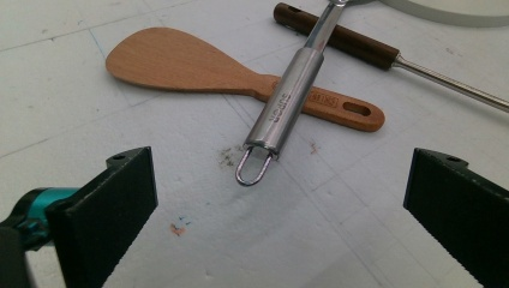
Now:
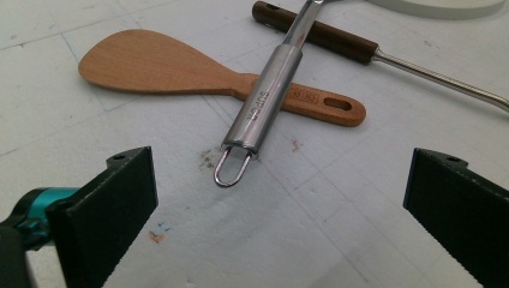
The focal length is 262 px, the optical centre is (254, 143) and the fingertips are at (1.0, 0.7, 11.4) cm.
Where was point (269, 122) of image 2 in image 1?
[290, 124]
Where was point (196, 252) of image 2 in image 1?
[215, 247]
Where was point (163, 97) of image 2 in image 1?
[186, 95]
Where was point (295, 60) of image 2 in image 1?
[317, 64]
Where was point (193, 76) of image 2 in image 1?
[215, 75]
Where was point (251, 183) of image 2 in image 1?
[270, 182]
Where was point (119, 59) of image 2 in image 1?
[143, 56]
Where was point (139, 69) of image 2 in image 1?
[163, 66]
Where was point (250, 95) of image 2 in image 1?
[271, 96]
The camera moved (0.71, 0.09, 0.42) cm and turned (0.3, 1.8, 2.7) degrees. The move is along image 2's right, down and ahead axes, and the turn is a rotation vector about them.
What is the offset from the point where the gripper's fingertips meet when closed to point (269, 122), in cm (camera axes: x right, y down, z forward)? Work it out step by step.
Same point in image 1: (290, 124)
Lens distortion: small
Corrected for the turn = (290, 124) rotated by (-0.3, -1.8, -2.7) degrees = (281, 124)
Parallax in x = 281 - 269 = 12 px
Pixels from centre = 281 - 254 = 27 px
Depth = (focal length * move right - pixels from centre * move ahead) / parallax = (262 * 0.71 - 27 * 0.42) / 12 = (186.02 - 11.34) / 12 = 174.68 / 12 = 14.6 cm
Right of the camera = (x - centre x) * depth / focal length = (269 - 254) * 14.6 / 262 = 0.8 cm
Down from the camera = (y - centre y) * depth / focal length = (122 - 143) * 14.6 / 262 = -1.2 cm
From the fingertips = (right, down, depth) - fingertips = (0.8, -1.2, 14.6) - (1.0, 0.7, 11.4) = (-0.2, -1.9, 3.2) cm
Between the fingers? no
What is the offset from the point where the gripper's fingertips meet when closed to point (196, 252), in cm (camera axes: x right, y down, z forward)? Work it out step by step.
Same point in image 1: (215, 247)
Lens distortion: small
Corrected for the turn = (215, 247) rotated by (-0.3, -1.8, -2.7) degrees = (211, 251)
Parallax in x = 211 - 196 = 15 px
Pixels from centre = 211 - 254 = -43 px
Depth = (focal length * move right - pixels from centre * move ahead) / parallax = (262 * 0.71 - (-43) * 0.42) / 15 = (186.02 - (-18.06)) / 15 = 204.08 / 15 = 13.6 cm
Right of the camera = (x - centre x) * depth / focal length = (196 - 254) * 13.6 / 262 = -3.0 cm
Down from the camera = (y - centre y) * depth / focal length = (252 - 143) * 13.6 / 262 = 5.7 cm
From the fingertips = (right, down, depth) - fingertips = (-3.0, 5.7, 13.6) - (1.0, 0.7, 11.4) = (-4.0, 5.0, 2.2) cm
Between the fingers? no
